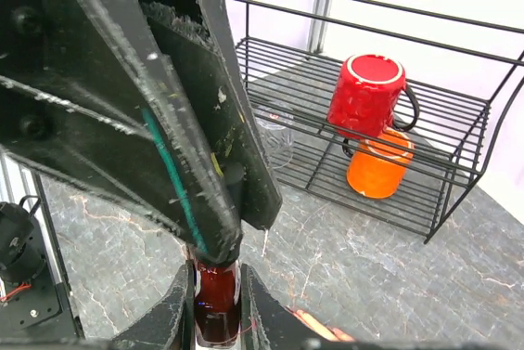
Question: To group a napkin with the red mug, which side of the photo, right or left, should it be placed on?
Answer: Right.

Question: Would a small pan to the left move the orange cup closer to the edge of the picture?
Answer: Yes.

Question: Trimming one side off the image so that the orange cup is cut out, which side goes, the right or left?
Answer: Right.

Question: If a scanner read this picture from top to bottom, which of the orange cup or the red mug would get scanned first?
Answer: The red mug.

Question: If a level laser beam moves downward across the image from its top, which of the red mug or the orange cup does it cross first?
Answer: The red mug.

Question: If this photo were flipped top-to-bottom, on which side would the red mug appear, right or left?
Answer: Right.

